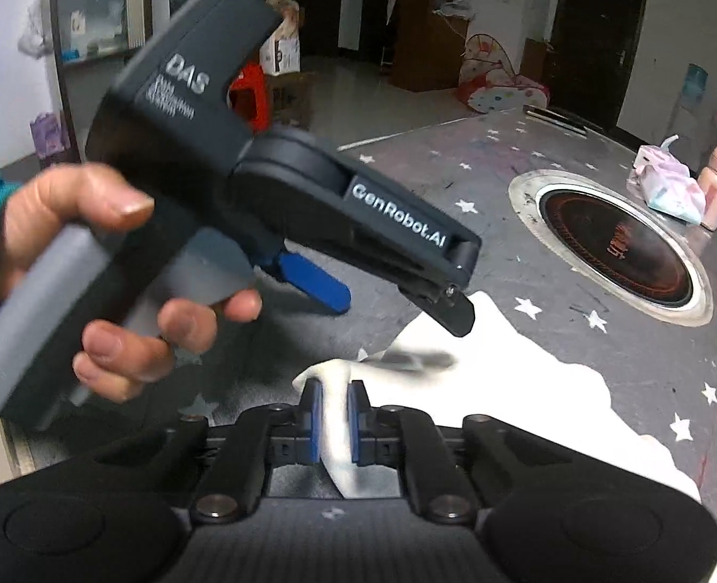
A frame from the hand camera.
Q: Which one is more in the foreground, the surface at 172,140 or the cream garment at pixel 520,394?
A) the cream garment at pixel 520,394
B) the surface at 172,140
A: B)
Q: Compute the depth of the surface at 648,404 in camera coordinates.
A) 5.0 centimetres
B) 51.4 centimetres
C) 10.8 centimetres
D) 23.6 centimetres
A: D)
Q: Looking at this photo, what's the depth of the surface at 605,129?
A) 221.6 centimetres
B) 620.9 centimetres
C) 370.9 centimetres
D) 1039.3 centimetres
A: C)
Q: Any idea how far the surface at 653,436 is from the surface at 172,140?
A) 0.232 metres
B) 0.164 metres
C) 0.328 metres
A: C)
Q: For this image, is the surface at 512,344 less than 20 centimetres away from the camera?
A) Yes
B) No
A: B)
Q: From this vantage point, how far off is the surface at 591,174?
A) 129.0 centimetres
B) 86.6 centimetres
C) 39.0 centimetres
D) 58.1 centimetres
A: D)
